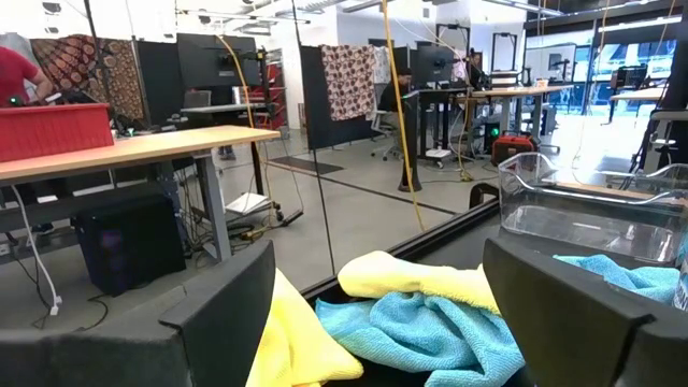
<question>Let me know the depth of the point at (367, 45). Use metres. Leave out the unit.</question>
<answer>5.30</answer>
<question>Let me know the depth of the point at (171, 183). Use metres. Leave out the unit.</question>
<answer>2.34</answer>
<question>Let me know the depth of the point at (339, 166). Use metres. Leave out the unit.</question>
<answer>4.62</answer>
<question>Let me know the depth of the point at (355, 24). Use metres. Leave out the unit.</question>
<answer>5.23</answer>
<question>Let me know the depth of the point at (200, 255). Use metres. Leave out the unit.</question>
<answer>2.43</answer>
